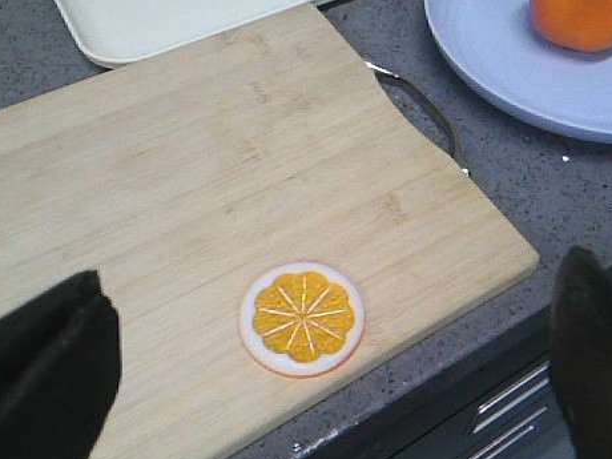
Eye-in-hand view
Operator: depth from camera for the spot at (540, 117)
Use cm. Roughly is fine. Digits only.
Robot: 37
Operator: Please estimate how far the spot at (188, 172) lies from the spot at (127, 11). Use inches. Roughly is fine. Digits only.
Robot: 7
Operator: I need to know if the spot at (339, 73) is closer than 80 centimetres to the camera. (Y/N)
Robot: Y
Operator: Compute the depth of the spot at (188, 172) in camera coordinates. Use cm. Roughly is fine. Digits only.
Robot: 36
